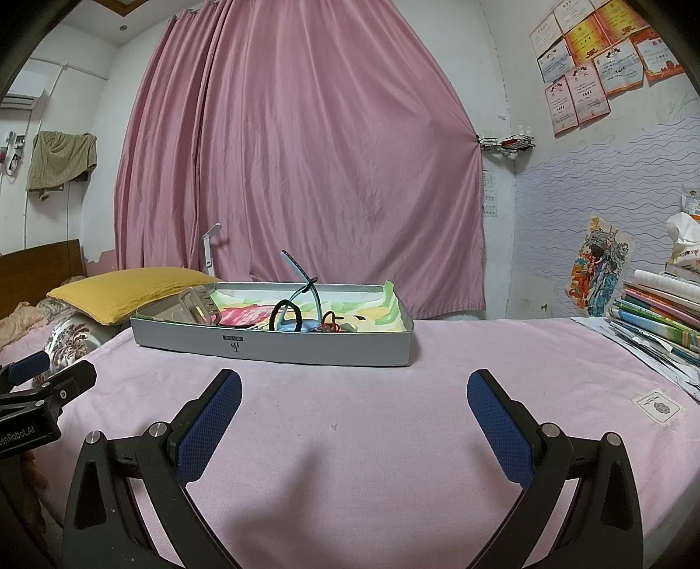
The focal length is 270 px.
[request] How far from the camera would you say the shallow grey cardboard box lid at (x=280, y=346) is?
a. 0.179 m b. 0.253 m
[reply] b
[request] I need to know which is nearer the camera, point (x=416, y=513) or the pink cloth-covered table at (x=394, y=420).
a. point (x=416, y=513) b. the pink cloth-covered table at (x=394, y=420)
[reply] a
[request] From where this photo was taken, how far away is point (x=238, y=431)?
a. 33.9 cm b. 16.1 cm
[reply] b
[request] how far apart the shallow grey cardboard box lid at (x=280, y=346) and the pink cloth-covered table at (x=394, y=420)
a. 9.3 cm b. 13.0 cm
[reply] b
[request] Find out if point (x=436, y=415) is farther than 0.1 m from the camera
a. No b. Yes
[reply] b
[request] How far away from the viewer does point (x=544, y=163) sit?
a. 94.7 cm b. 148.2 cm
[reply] a
